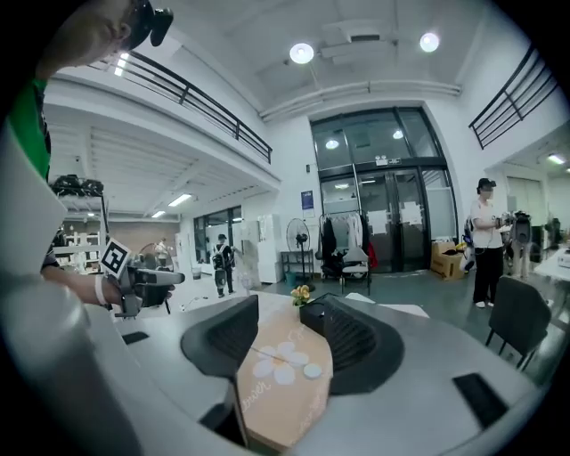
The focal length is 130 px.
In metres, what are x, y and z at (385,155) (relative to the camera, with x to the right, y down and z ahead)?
(2.619, -2.041, 2.881)

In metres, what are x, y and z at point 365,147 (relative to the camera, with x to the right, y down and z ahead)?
(2.151, -2.320, 3.075)

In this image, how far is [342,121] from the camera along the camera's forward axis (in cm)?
326.1

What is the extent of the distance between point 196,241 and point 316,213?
567.2 centimetres

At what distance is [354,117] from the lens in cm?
310.6

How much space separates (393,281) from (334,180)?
286.1 cm

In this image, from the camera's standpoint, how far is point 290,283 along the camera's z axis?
9.723 ft

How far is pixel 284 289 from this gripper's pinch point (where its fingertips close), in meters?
2.976

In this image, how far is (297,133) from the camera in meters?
3.441

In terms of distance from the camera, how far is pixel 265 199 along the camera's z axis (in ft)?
12.629

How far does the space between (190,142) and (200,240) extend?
5.135 meters

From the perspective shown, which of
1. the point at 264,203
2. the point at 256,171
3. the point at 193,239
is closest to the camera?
the point at 256,171

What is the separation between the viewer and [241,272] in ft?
12.222

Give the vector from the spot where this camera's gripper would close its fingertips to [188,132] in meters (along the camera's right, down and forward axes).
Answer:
(-1.348, -1.404, 1.238)

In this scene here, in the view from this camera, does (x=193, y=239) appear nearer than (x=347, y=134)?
No

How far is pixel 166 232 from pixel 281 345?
24.026 ft

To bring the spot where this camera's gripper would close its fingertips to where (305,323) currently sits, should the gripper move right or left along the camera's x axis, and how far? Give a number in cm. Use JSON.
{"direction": "right", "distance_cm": 8.4}

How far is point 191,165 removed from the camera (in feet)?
7.366

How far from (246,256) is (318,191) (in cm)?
258.7

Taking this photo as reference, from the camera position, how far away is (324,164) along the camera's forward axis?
11.570 ft

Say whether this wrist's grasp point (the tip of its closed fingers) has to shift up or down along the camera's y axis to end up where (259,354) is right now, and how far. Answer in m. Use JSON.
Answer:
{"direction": "down", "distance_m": 0.380}

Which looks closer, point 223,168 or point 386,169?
point 223,168

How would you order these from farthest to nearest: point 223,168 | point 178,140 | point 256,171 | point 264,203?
1. point 264,203
2. point 256,171
3. point 223,168
4. point 178,140

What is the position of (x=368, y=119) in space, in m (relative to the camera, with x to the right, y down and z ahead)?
(2.384, -3.305, 2.962)

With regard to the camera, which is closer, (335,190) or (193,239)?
(335,190)

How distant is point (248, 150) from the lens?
239.1cm

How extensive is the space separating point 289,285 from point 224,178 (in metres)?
3.096
